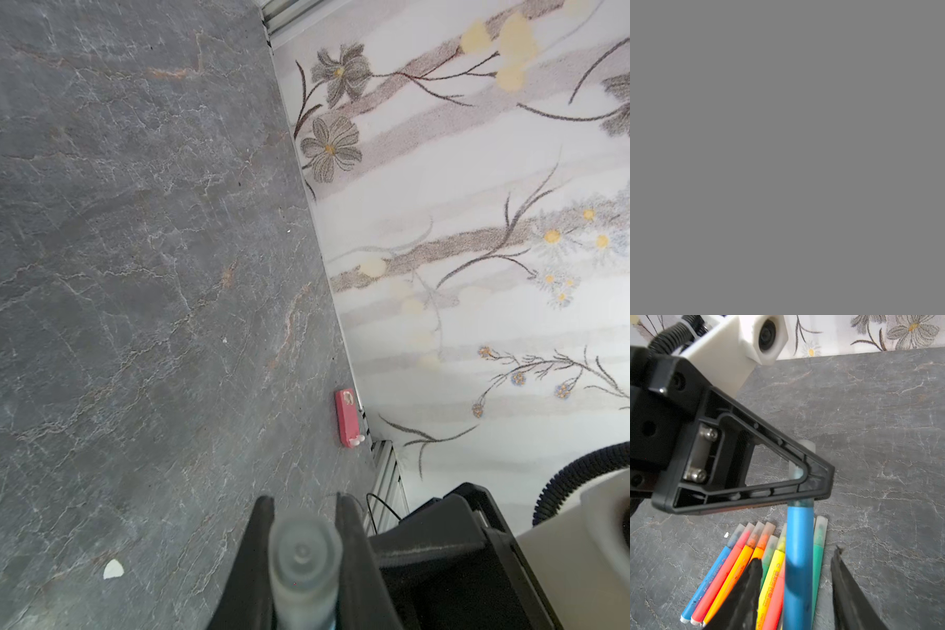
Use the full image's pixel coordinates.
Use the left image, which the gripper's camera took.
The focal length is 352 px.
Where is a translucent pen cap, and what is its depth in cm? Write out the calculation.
Location: (303, 550)
Endpoints: (269, 570), (340, 570)
Apparent span = 340 - 269 = 71 px
True span ≈ 1.4 cm
Distance from the camera = focal length * true span / apparent span = 352 * 1.4 / 71 = 6.9 cm
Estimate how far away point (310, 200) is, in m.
0.635
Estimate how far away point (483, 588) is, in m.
0.139
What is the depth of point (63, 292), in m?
0.195
